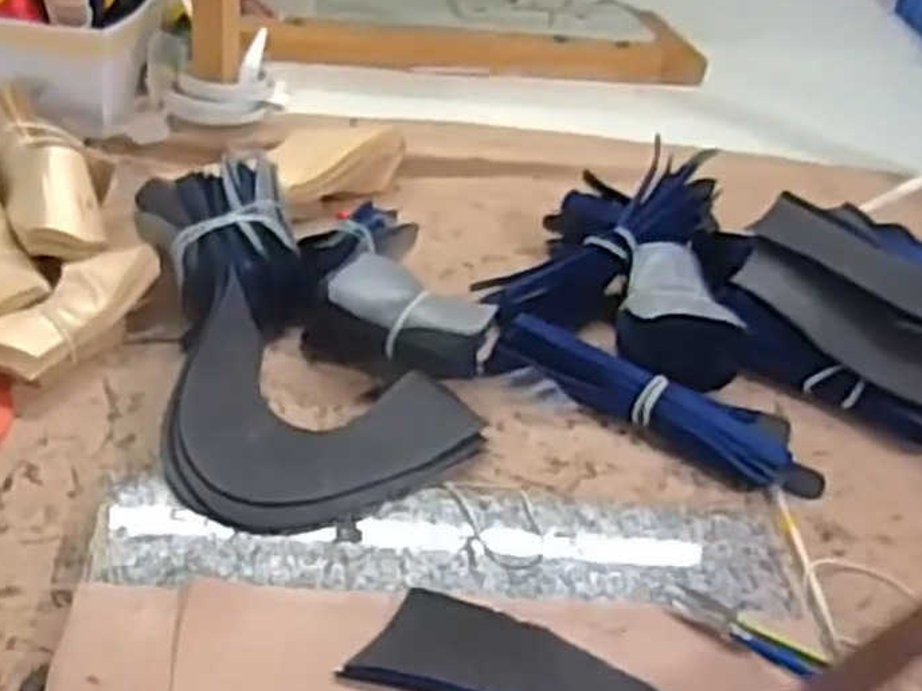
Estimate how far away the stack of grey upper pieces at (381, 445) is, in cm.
63.8
